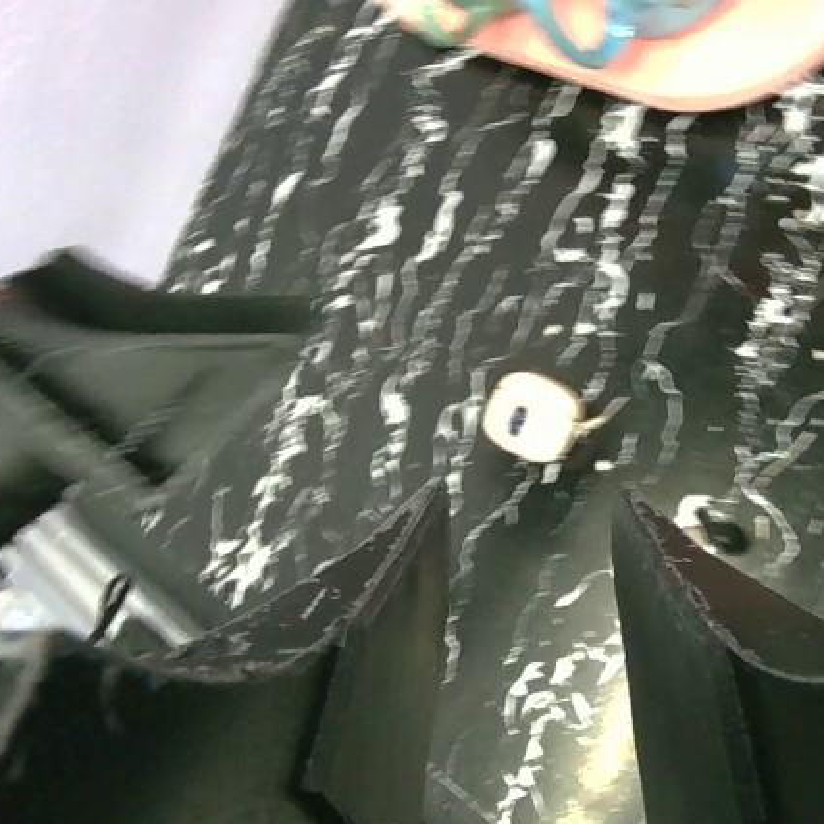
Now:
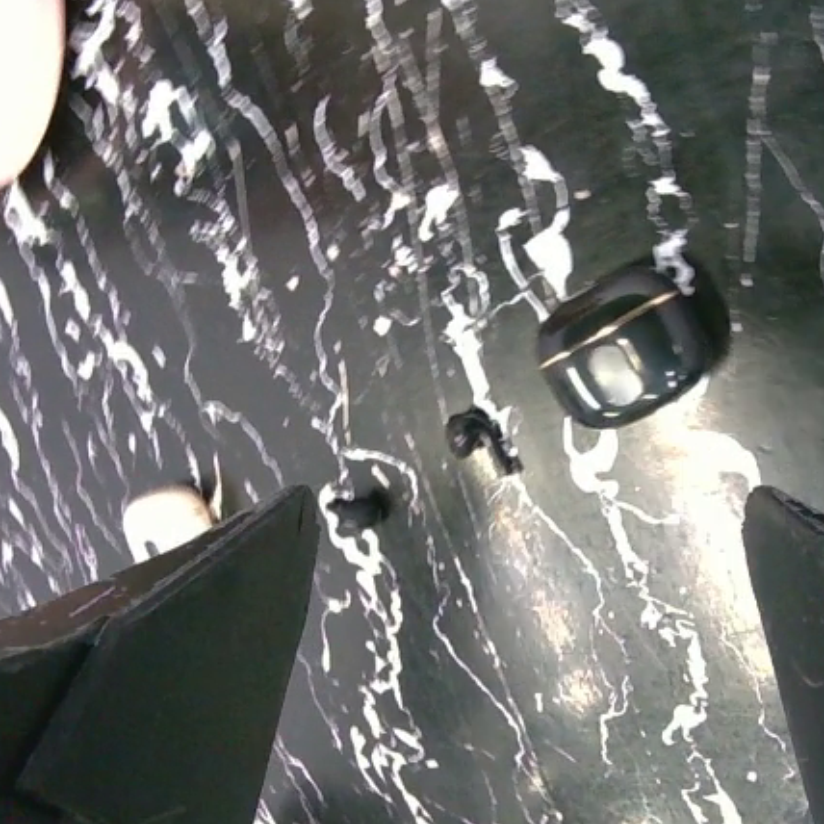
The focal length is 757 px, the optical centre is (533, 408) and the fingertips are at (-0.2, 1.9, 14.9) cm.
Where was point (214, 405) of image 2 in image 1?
[660, 368]
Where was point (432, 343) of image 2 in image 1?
out of view
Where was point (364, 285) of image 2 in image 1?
out of view
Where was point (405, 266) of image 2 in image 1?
out of view
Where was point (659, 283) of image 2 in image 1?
out of view
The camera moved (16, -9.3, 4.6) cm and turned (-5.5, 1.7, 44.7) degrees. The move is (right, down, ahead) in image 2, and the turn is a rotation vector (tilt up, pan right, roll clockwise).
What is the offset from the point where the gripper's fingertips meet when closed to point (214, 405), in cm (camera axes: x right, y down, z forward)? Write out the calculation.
In image 1: (660, 368)
Lens distortion: small
Without the rotation = (660, 368) rotated by (5.5, -1.7, -44.7) degrees = (548, 231)
Parallax in x = 548 - 214 = 334 px
Pixels from centre = 548 - 533 = 15 px
Depth = (focal length × move right - pixels from centre × move ahead) / parallax = (757 × 16 - 15 × 4.6) / 334 = (12112 - 69) / 334 = 12043 / 334 = 36.1 cm
Right of the camera = (x - centre x) × depth / focal length = (214 - 533) × 36.1 / 757 = -15.2 cm
Down from the camera = (y - centre y) × depth / focal length = (405 - 408) × 36.1 / 757 = -0.1 cm
Offset = (right, down, depth) - fingertips = (-15.2, -0.1, 36.1) - (-0.2, 1.9, 14.9) = (-15.0, -2.0, 21.2) cm
Between the fingers? no
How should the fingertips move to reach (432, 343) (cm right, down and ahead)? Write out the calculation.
In image 1: out of view, so can't triangulate
Estimated depth ≈ 29.0 cm
Right of the camera = (x - centre x) × depth / focal length = (432 - 533) × 29.0 / 757 = -3.9 cm
Down from the camera = (y - centre y) × depth / focal length = (343 - 408) × 29.0 / 757 = -2.5 cm
Offset = (right, down, depth) - fingertips = (-3.9, -2.5, 29.0) - (-0.2, 1.9, 14.9) = (-3.7, -4.4, 14.1) cm
Between the fingers? no
